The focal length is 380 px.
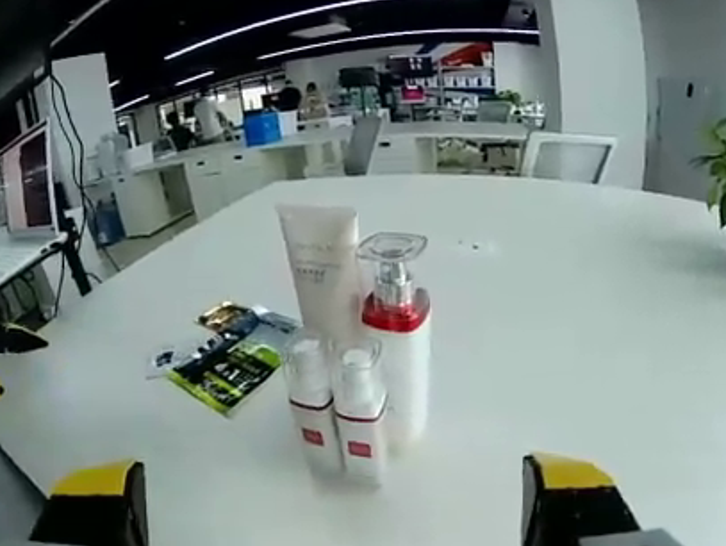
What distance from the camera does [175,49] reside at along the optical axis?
13.732ft

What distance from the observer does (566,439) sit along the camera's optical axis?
0.834ft

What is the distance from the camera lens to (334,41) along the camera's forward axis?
4949mm

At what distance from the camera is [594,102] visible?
2.03 meters

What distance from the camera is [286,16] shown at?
4.01 metres

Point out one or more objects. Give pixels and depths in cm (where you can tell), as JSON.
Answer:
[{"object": "red band", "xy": [395, 311]}, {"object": "white round table", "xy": [625, 404], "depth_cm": 27.2}, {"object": "tall white tube", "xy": [323, 273], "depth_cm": 24.2}]

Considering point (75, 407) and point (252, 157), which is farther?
point (252, 157)

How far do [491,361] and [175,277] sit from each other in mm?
551

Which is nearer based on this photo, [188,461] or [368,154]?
[188,461]

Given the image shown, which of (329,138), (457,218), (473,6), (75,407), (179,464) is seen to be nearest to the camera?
(179,464)

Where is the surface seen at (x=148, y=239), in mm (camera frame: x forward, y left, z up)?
(3328, 2134, 362)

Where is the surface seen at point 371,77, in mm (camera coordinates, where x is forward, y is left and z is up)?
(4703, -165, 2706)

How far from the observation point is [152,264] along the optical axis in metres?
0.71

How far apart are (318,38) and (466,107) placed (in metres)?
2.47

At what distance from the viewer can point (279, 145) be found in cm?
263.7

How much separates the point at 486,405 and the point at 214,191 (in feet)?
9.98

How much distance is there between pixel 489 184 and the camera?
0.99m

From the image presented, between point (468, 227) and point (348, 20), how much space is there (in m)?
5.49
